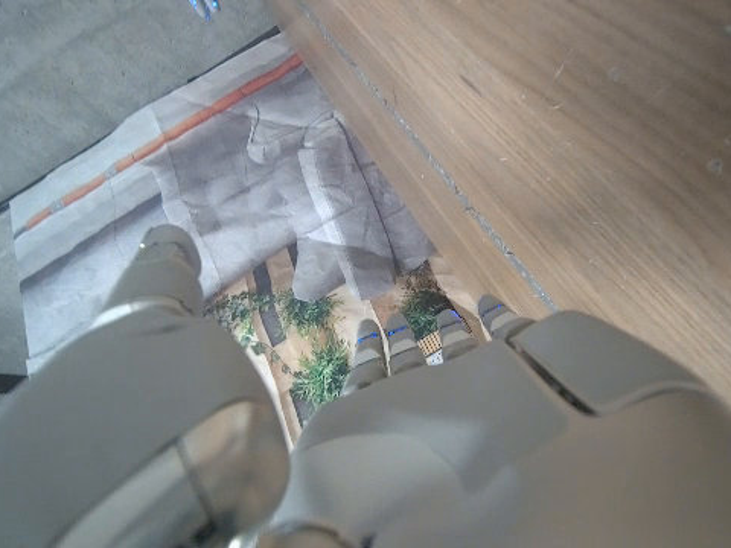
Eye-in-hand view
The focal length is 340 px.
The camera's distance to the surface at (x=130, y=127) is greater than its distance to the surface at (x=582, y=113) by 84.3 centimeters.
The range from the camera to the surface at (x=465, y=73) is 21.2 centimeters.
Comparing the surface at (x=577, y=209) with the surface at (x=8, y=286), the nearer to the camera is the surface at (x=577, y=209).
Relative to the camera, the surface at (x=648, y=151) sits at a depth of 12.1 centimeters.
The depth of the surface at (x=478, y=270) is 43.0 centimeters.
